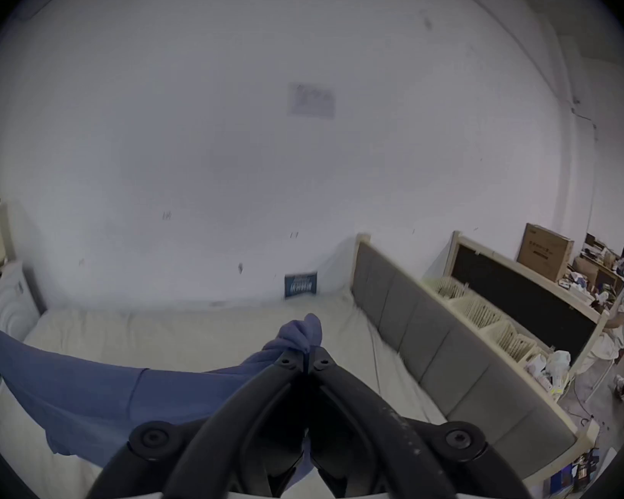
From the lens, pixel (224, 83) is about 72 centimetres away.
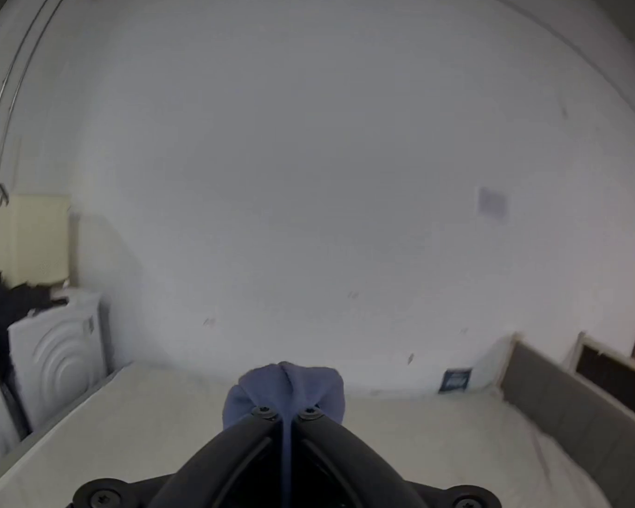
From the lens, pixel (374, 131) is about 111 centimetres away.
